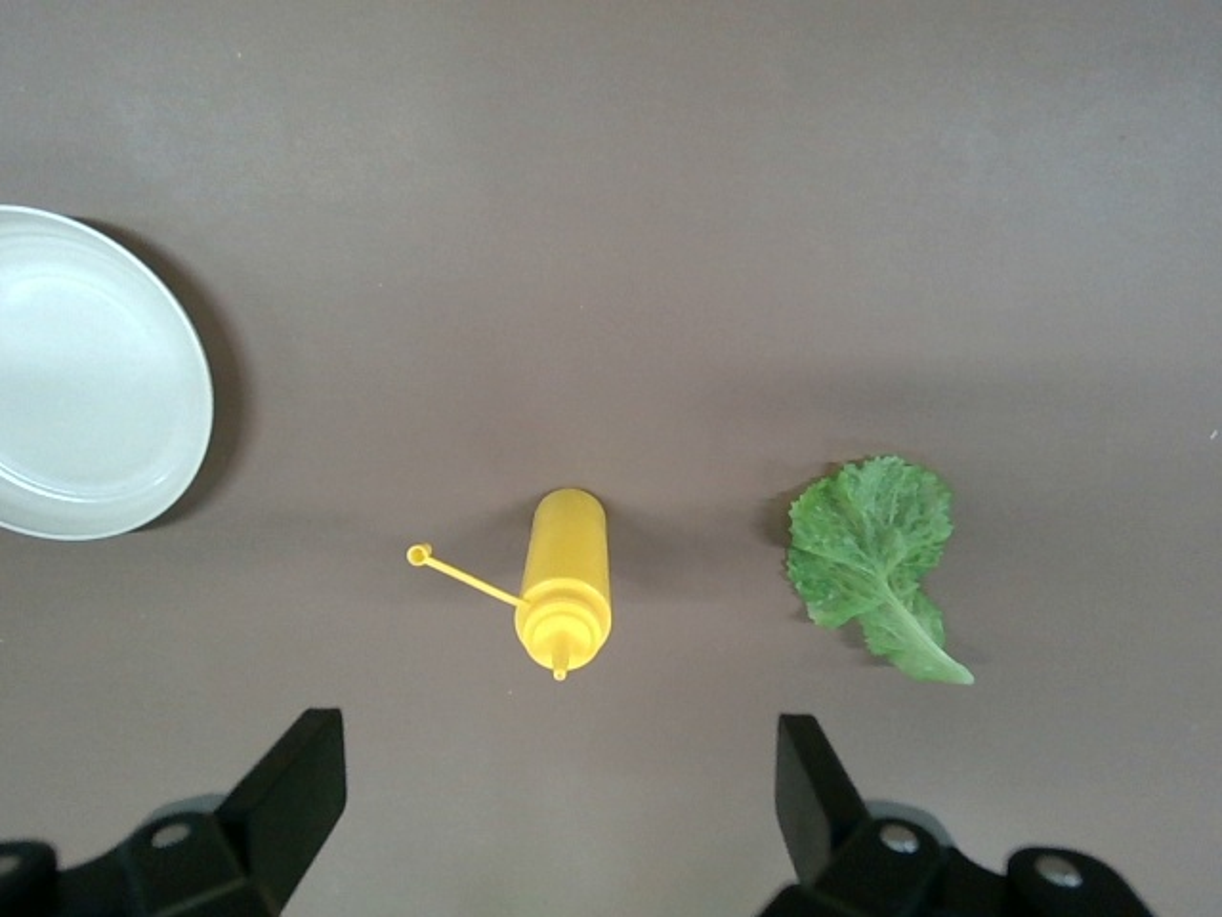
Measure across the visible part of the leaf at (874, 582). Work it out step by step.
True span ~ 13.5 cm
Edge pixels: (860, 463), (884, 656)
Span in the image = sqrt((884 - 860)**2 + (656 - 463)**2) = 194 px
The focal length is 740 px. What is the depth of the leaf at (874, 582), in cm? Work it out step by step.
Depth = focal length * true span / span in the image = 740 * 13.5 / 194 = 51.5 cm
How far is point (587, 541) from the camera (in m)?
0.412
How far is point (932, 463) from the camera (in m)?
0.486
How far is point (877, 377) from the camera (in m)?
0.468
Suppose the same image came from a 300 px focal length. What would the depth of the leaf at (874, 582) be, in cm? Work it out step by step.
Depth = focal length * true span / span in the image = 300 * 13.5 / 194 = 20.9 cm
